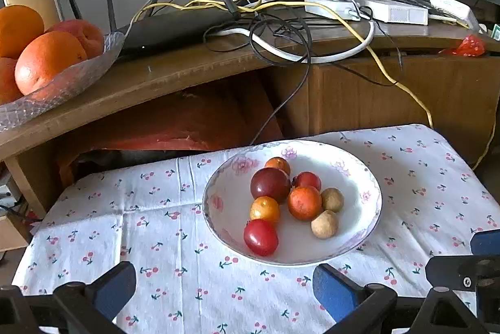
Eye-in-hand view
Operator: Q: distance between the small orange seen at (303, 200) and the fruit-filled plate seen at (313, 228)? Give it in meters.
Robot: 0.028
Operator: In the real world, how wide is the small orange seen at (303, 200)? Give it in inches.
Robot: 1.3
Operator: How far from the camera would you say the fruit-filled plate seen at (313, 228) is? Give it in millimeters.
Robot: 273
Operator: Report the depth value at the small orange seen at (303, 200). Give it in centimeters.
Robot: 28.3
